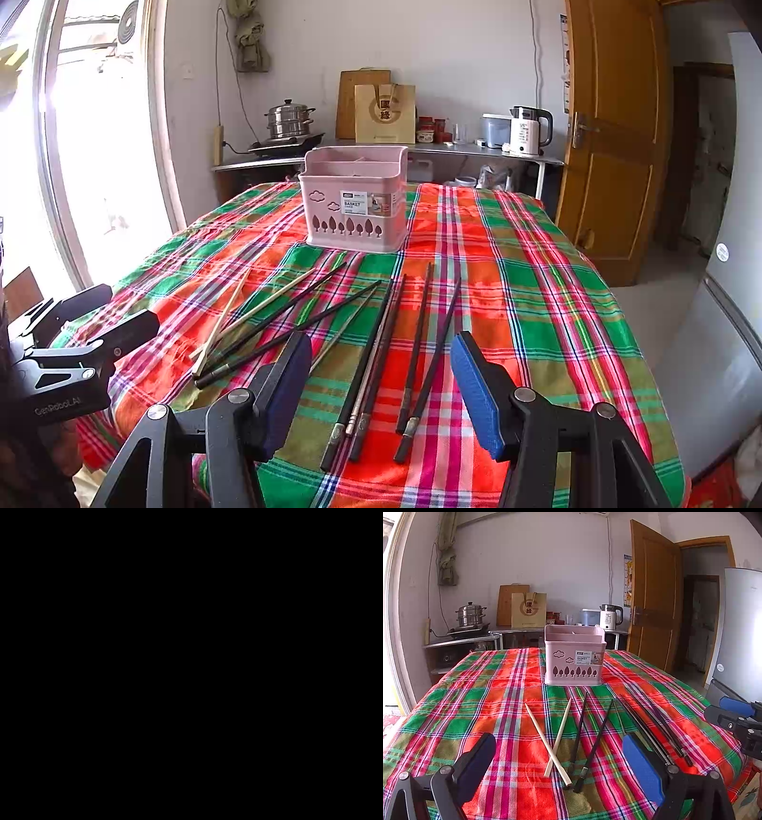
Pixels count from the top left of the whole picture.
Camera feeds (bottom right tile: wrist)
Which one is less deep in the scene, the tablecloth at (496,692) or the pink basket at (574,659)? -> tablecloth
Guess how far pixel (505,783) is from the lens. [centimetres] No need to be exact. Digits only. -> 15
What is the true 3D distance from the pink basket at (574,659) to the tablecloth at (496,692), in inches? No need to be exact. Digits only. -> 8
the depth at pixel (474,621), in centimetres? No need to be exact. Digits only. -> 128
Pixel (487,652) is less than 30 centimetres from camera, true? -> Nope
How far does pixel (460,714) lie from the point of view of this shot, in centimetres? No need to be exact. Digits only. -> 27
